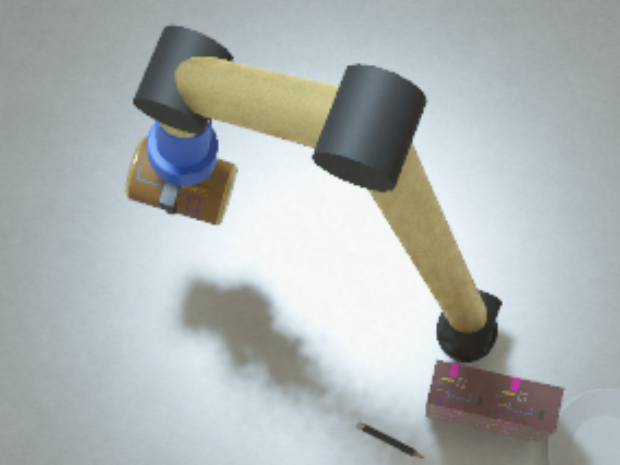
Distance of pixel (592,455) from the lens (m)?
1.43
What's farther from the viewpoint: pixel (370,278) or pixel (225,180)?
pixel (370,278)
Identify whichever of pixel (276,29) and the box seen at (494,402) lies farther from the camera.
pixel (276,29)
Next, the distance between pixel (276,29) and the box seen at (494,402). (in m)
0.70
How far back from the lens is pixel (256,455) (m)?
1.48
